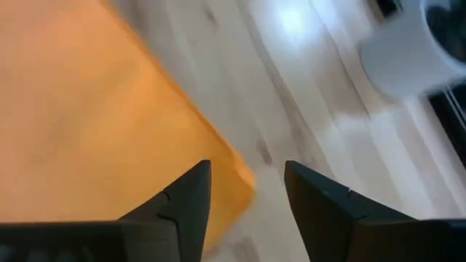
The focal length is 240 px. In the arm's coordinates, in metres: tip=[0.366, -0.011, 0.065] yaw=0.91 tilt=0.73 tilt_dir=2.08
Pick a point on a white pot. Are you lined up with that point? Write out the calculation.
White pot: at (410, 65)
Going straight down, the gripper lands at: (211, 184)
Gap right in the picture ≈ 0.205 m
Gap up in the picture ≈ 0.127 m
Picture right, in the arm's axes = (cos(yaw), sin(yaw)) = (cos(0.91), sin(0.91)) = (0.614, 0.790)
Picture up, in the arm's axes = (-sin(yaw), cos(yaw)) = (-0.790, 0.614)
Move = gap right · picture right + gap up · picture up = 0.205 · (0.614, 0.790) + 0.127 · (-0.790, 0.614) = (0.026, 0.240) m
New position = tip + move = (0.366, -0.011) + (0.026, 0.240) = (0.392, 0.229) m
Distance to move = √(0.026² + 0.240²) = 0.241 m
Lined up (within 0.02 m)? 0.241 ≥ 0.02, so no
